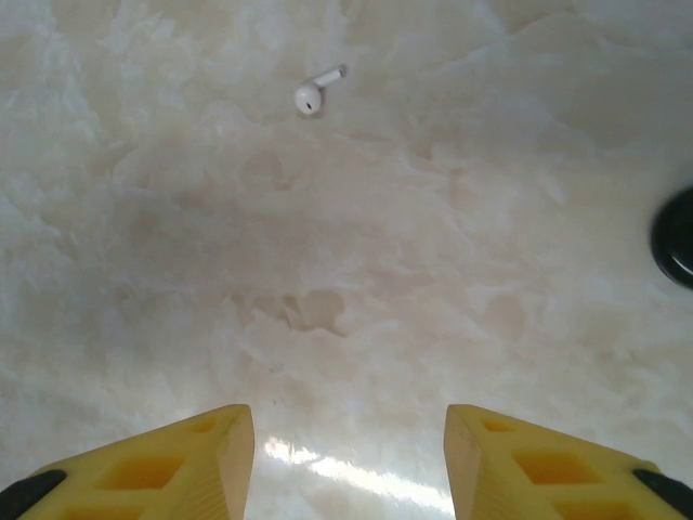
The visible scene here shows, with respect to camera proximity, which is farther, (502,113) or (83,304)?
(83,304)

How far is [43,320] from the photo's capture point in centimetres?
32.7

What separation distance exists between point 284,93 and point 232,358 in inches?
6.64

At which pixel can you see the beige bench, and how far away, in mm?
[347,272], 247 mm

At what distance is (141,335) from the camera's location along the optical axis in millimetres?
296

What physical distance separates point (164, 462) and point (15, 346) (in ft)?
1.171

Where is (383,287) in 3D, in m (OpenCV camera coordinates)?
(0.021, 0.013, 0.241)

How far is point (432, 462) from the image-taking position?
0.232 m

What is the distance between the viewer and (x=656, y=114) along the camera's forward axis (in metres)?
0.198

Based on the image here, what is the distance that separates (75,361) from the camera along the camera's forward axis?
31.7 cm

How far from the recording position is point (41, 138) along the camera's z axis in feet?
1.075

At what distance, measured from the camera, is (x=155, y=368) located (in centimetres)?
29.2

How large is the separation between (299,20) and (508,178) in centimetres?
15.7

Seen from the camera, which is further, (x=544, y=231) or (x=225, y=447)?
(x=544, y=231)

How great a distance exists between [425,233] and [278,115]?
0.116 meters

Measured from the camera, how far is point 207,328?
0.279 meters

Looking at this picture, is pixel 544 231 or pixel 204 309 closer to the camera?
pixel 544 231

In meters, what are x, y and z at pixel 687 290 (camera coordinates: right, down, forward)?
(0.157, 0.012, 0.194)
